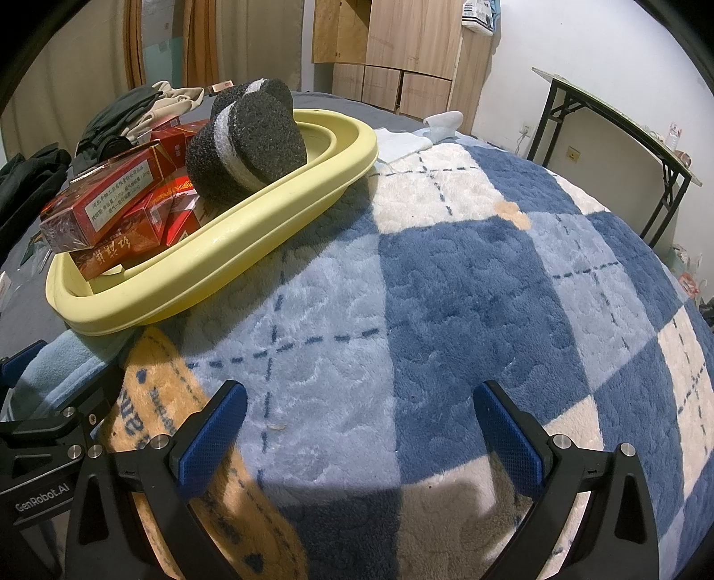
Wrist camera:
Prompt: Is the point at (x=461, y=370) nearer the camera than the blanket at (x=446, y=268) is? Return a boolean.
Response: true

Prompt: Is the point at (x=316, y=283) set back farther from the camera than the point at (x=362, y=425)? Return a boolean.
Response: true

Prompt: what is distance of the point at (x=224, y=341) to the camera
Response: ~4.8 inches

